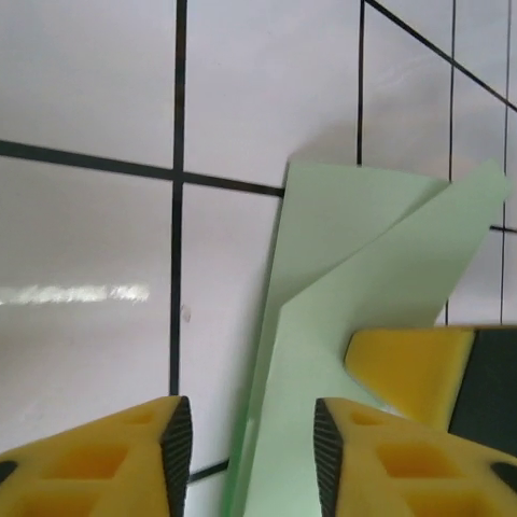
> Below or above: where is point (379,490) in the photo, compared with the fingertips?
Point (379,490) appears below the fingertips in the photo.
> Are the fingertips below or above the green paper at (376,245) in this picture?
The fingertips appear below the green paper at (376,245) in the picture.
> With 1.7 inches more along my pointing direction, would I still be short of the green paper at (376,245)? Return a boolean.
True
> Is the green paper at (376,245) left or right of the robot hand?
Going by the photo, right.
